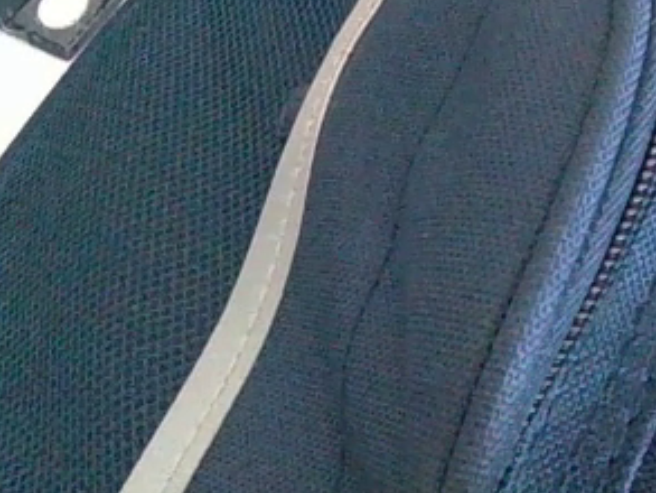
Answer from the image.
Of the spot at pixel (256,464) and the zip at (634,171), the more distant from the viewpoint is the spot at pixel (256,464).
Relative to the camera, the spot at pixel (580,276) sits at a depth of 9.3cm.
Depth comparison of the spot at pixel (569,160) and the spot at pixel (267,254): the farther is the spot at pixel (267,254).
In camera coordinates, the spot at pixel (451,388) has a depth of 9.3cm.
